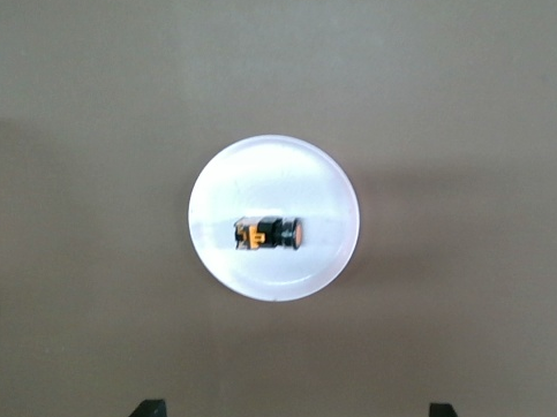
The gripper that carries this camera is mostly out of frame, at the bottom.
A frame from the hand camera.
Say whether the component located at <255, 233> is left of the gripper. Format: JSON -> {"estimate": true}
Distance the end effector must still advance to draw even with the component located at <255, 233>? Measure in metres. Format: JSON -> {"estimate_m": 0.314}
